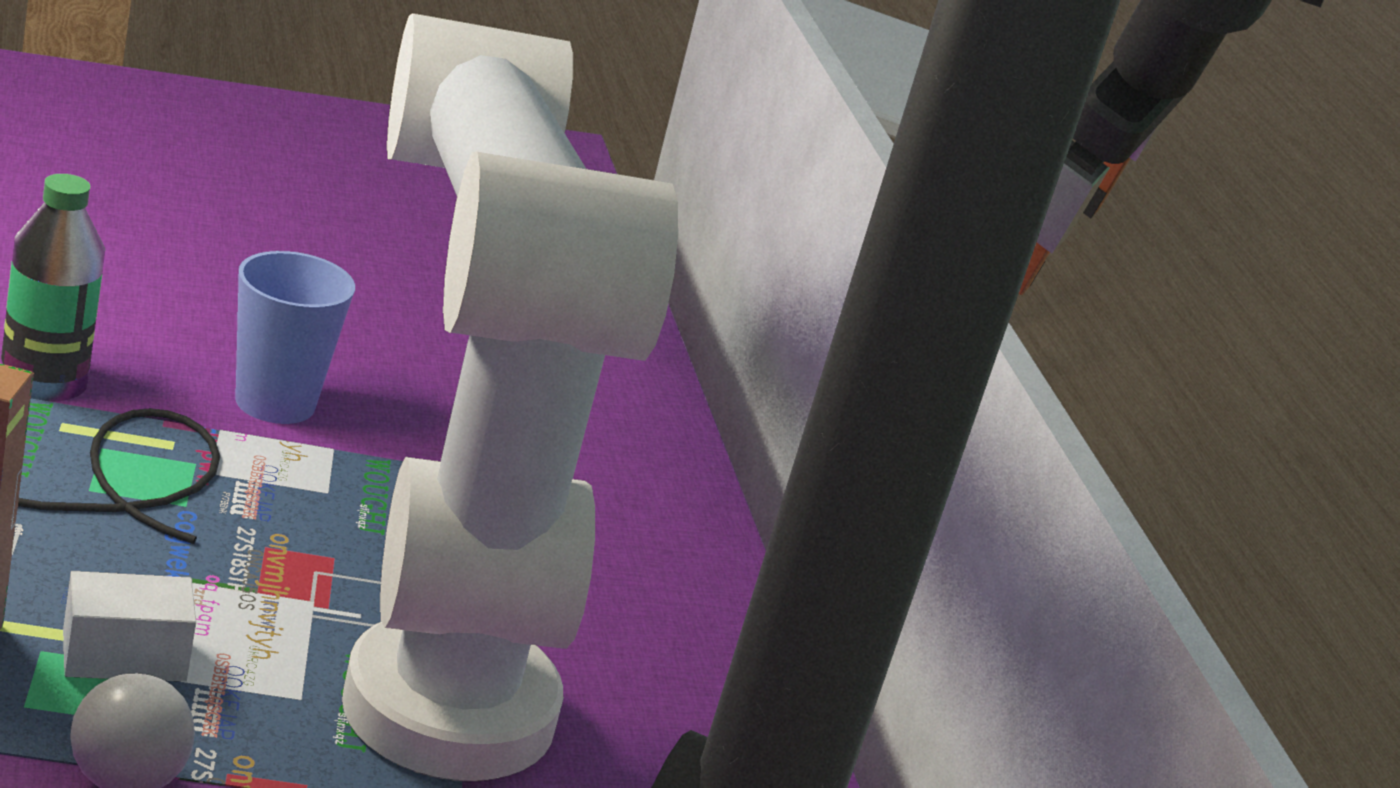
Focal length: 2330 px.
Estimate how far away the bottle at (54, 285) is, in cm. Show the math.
Physical size ~ 16.1 cm
Edge pixels: (40, 399), (68, 174)
Size in the image = sqrt((68 - 40)**2 + (399 - 174)**2) = 227 px
Distance = focal length * physical size / size in the image = 2330 * 16.1 / 227 = 165.3 cm
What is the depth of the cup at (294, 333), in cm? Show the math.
Physical size ~ 12.3 cm
Edge pixels: (292, 422), (297, 253)
Size in the image = sqrt((297 - 292)**2 + (422 - 253)**2) = 169 px
Distance = focal length * physical size / size in the image = 2330 * 12.3 / 169 = 169.6 cm
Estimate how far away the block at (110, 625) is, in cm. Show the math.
Physical size ~ 7.4 cm
Edge pixels: (64, 623), (194, 630)
Size in the image = sqrt((194 - 64)**2 + (630 - 623)**2) = 130 px
Distance = focal length * physical size / size in the image = 2330 * 7.4 / 130 = 132.6 cm
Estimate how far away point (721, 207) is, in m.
2.12
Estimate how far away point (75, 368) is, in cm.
163.1
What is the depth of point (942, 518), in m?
1.56
